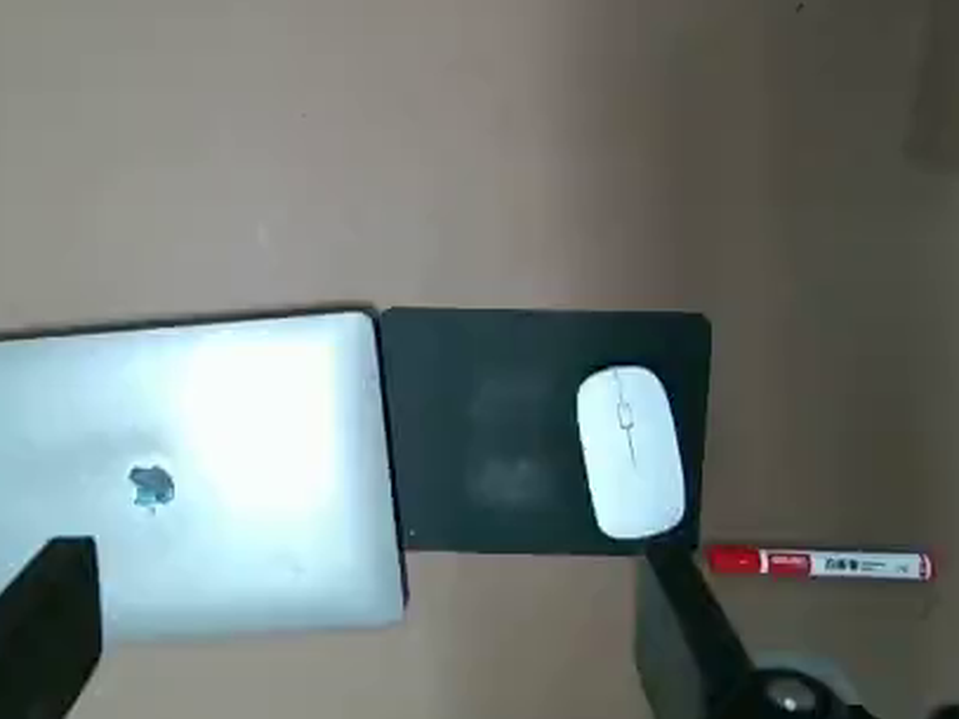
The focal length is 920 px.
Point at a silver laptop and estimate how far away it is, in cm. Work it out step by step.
Position in the image: (217, 453)
Edge pixels: (142, 330), (167, 636)
Span in pixels = √((167 − 142)² + (636 − 330)²) = 307 px
Real span ≈ 21.1 cm
Depth = focal length × real span / span in pixels = 920 × 21.1 / 307 = 63.2 cm
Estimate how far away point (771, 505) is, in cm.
58.8
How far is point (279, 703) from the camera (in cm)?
62.6
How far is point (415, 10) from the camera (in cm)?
54.7
